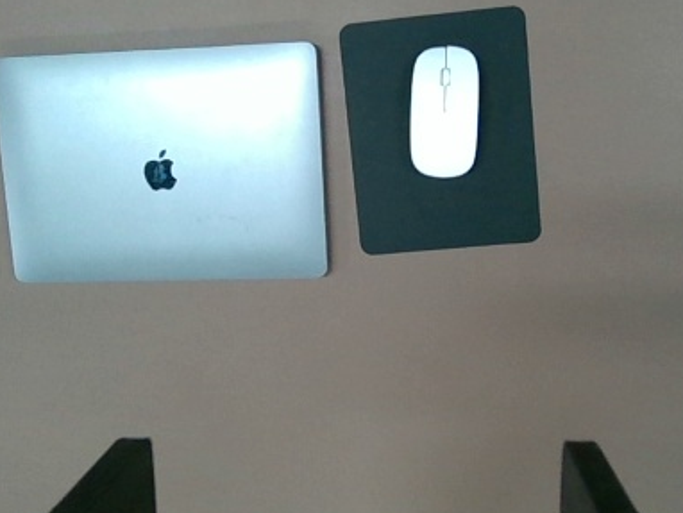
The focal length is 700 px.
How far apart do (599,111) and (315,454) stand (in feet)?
1.371

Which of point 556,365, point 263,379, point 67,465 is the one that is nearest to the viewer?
point 556,365

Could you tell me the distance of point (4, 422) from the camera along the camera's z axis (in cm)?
73.1

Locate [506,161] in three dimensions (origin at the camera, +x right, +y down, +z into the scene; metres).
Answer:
(0.148, -0.085, 0.605)

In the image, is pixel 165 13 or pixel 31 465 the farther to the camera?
pixel 31 465

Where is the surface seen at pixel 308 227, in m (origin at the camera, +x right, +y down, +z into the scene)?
(-0.029, -0.027, 0.639)

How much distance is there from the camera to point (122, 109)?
644 mm

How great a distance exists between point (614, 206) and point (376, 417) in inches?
11.66

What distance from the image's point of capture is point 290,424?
2.248 ft

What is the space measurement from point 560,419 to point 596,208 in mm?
201

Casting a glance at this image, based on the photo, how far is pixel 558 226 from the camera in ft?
2.000

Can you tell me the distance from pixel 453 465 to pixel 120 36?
50.6cm

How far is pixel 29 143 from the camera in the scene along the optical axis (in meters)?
0.665

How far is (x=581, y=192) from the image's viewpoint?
0.600 meters

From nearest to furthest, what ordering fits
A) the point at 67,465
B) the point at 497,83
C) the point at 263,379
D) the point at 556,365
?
1. the point at 497,83
2. the point at 556,365
3. the point at 263,379
4. the point at 67,465

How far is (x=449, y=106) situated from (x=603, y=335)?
25.2 cm

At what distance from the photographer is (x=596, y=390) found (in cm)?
63.3

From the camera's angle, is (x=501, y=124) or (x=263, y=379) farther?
(x=263, y=379)

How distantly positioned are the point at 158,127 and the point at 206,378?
242mm

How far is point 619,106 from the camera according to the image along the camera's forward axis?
58.1 cm

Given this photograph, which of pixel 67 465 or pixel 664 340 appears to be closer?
pixel 664 340

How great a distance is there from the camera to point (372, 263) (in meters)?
0.643

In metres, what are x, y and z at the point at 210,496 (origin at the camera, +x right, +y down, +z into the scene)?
(-0.128, 0.236, 0.713)
